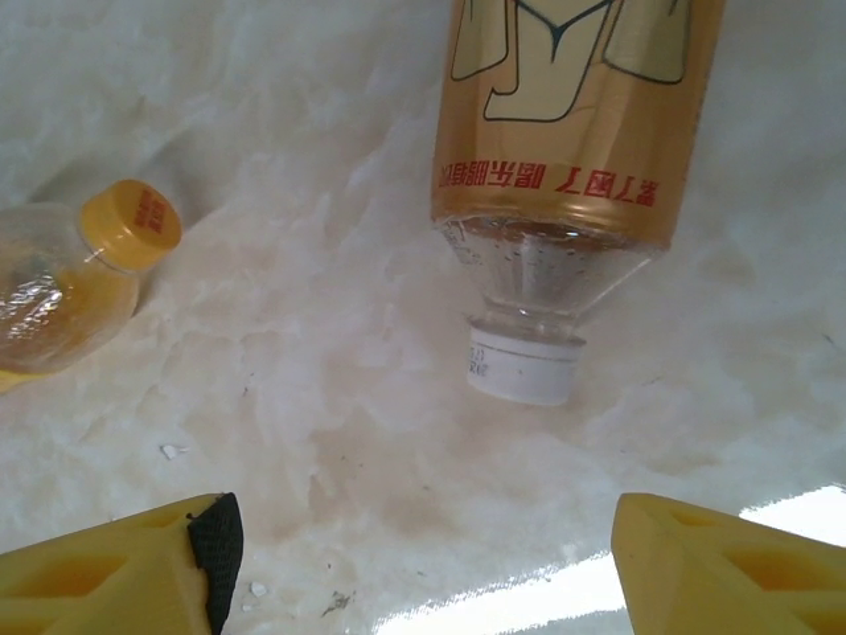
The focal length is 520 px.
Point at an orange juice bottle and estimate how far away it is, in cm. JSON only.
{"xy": [571, 105], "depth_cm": 10.9}
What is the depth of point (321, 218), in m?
0.202
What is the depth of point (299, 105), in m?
0.203
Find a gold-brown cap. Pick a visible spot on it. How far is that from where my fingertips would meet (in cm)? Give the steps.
Where the fingertips would meet: at (426, 519), depth ≈ 9.3 cm
Gold-brown cap: at (130, 224), depth ≈ 18.0 cm
Ahead = object depth - fingertip depth = 18.0 - 9.3 = 8.7 cm
Right of the fingertips ≈ -10.3 cm
Down from the fingertips ≈ -7.0 cm
Distance = √(ahead² + right² + down²) = √(8.7² + (-10.3)² + (-7.0)²) = 15.2 cm
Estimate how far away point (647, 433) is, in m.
0.168
